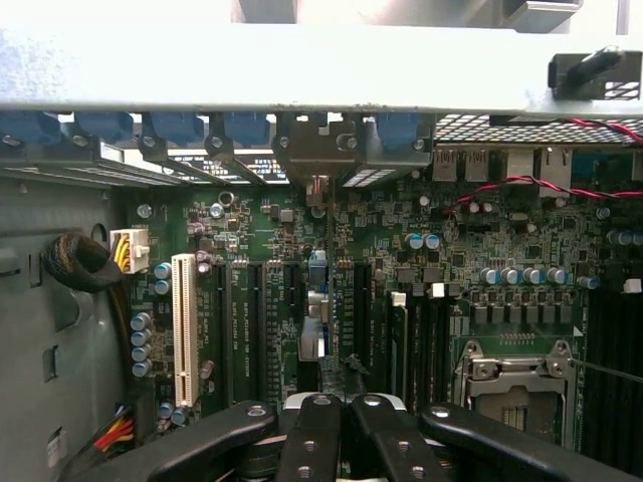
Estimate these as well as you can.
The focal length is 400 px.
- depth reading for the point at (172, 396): 23 cm
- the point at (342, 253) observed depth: 23 cm
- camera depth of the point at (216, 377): 23 cm
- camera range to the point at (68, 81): 8 cm
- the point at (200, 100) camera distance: 8 cm
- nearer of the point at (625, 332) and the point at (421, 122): the point at (421, 122)
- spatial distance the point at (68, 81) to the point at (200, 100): 3 cm
